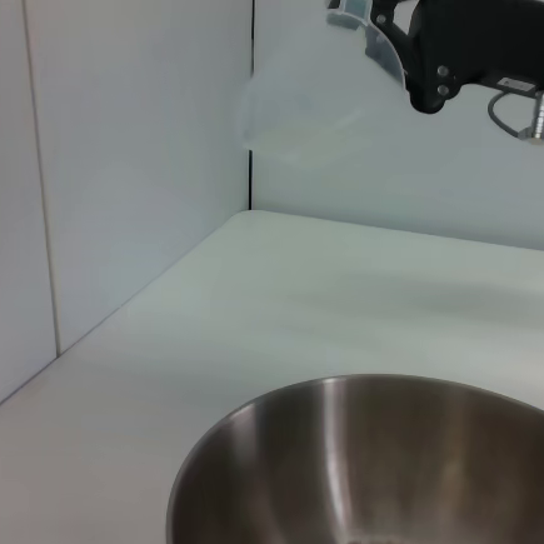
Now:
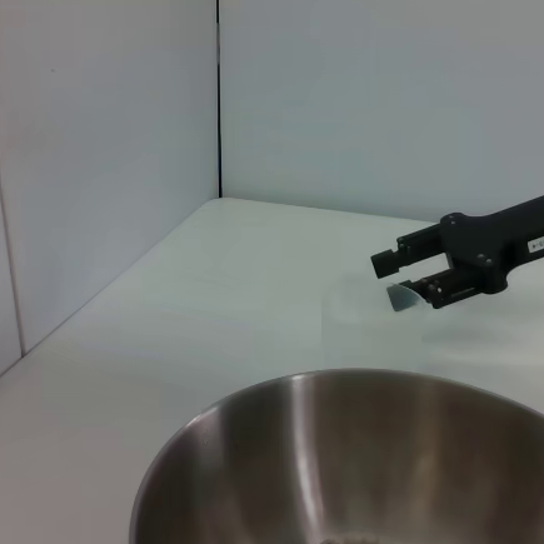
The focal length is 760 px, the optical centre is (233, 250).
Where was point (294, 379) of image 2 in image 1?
[326, 382]
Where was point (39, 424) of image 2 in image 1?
[74, 421]
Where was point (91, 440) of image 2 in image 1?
[124, 438]
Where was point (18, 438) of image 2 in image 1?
[53, 433]
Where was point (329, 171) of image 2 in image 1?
[358, 186]
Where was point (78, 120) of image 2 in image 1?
[118, 129]
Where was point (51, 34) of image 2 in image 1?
[97, 46]
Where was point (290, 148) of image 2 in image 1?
[320, 162]
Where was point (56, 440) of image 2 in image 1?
[91, 437]
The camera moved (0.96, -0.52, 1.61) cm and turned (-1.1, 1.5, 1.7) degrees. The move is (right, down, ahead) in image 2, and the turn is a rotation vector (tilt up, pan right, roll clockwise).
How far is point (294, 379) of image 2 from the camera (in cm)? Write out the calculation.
Match in image 1: (326, 382)
Lens distortion: small
Without the rotation = (326, 382) rotated by (1.1, -1.5, -1.7) degrees = (309, 364)
Shift in x = 309 - 294 = 15 px
Pixels from centre = 309 - 233 = 76 px
Depth = (focal length × move right - pixels from centre × move ahead) / shift = (760 × 0.96 - 76 × 1.61) / 15 = (729.6 - 122.36) / 15 = 607.24 / 15 = 40.5 cm
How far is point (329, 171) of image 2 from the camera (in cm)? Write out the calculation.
Match in image 1: (358, 186)
Lens distortion: small
Without the rotation = (358, 186) rotated by (1.1, -1.5, -1.7) degrees = (336, 168)
Shift in x = 336 - 329 = 7 px, too small to triangulate
Depth ≈ 86.9 cm
